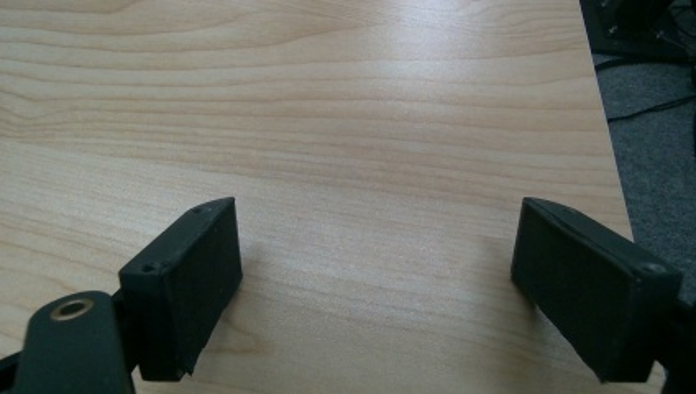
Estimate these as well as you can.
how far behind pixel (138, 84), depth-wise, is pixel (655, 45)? 0.978 m.
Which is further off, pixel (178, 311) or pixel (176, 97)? Pixel (176, 97).
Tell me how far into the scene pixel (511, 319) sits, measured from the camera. 0.096 m.
